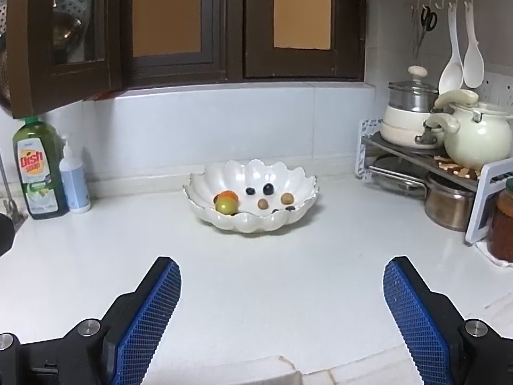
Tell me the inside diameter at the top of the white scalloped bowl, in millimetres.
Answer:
267 mm
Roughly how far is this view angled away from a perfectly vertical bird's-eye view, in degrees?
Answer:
66 deg
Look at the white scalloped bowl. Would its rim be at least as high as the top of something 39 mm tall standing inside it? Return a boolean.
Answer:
True
